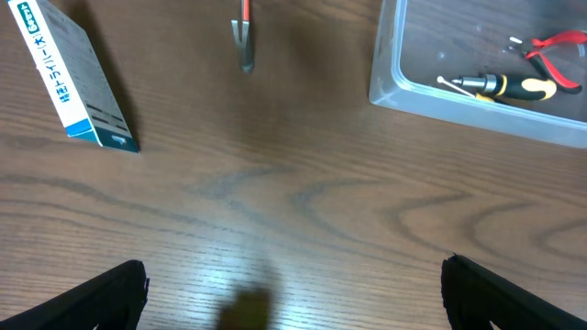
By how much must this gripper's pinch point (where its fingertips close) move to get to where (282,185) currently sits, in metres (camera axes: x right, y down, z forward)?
(-0.014, -0.011, 0.236)

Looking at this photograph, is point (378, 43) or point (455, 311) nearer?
point (455, 311)

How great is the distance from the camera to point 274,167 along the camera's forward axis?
33.2cm

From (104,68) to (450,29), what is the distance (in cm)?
40.9

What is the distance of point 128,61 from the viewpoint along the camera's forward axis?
0.321 m

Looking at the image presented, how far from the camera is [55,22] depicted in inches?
10.42

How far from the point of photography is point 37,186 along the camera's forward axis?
30.1cm

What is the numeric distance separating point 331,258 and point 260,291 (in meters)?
0.085

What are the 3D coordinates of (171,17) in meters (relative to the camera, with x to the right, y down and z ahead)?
(-0.138, -0.165, 0.330)

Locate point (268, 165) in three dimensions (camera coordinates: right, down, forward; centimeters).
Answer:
(-3.0, 0.0, 33.1)

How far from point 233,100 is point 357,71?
148 mm

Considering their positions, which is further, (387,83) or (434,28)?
(434,28)

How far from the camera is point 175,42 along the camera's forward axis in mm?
329

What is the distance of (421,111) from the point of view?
0.344 m

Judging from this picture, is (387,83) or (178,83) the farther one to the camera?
(178,83)

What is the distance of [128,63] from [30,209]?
0.180 meters

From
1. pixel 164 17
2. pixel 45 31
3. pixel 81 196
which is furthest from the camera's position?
pixel 164 17

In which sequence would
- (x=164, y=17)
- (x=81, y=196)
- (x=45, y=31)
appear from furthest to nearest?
1. (x=164, y=17)
2. (x=81, y=196)
3. (x=45, y=31)

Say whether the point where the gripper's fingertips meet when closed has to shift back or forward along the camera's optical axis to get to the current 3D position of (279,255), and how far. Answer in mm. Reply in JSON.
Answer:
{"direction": "forward", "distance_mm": 230}

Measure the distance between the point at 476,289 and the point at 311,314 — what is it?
0.282m

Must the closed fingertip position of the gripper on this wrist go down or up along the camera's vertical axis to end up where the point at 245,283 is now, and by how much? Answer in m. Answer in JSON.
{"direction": "down", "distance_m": 0.093}

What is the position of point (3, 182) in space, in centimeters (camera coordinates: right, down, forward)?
(-29.5, 1.7, 29.7)

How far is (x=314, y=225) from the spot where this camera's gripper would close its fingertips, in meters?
0.240

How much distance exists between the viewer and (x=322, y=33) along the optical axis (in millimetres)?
350

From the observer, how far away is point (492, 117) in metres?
0.321

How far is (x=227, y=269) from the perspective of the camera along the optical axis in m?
0.318

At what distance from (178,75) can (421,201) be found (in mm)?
311
